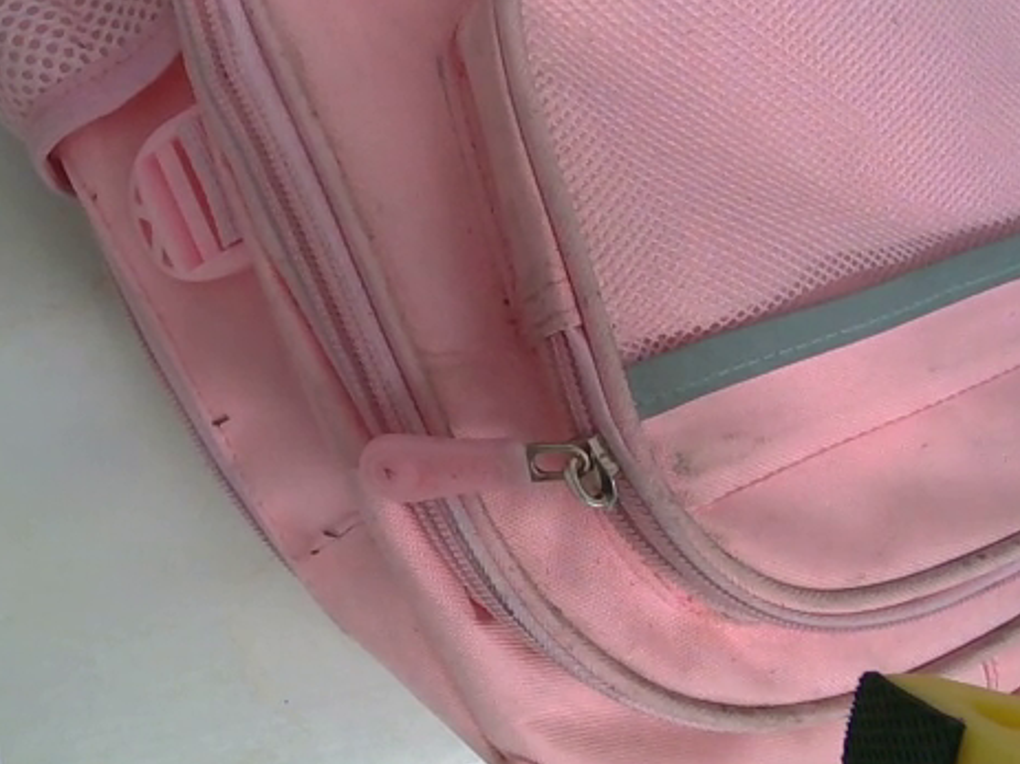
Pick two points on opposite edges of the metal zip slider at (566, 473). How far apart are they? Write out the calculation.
Actual size ≈ 1.5 cm
Opposite edges: (529, 473), (617, 473)
Size in the image = 617 - 529 = 88 px
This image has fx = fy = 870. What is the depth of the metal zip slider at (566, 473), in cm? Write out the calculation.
Distance from the camera = focal length * actual size / size in the image = 870 * 1.5 / 88 = 14.8 cm
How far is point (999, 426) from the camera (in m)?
0.183
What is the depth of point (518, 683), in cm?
17.0
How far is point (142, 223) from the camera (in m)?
0.185
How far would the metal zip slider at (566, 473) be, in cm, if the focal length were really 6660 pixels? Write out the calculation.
Distance from the camera = focal length * actual size / size in the image = 6660 * 1.5 / 88 = 113.5 cm
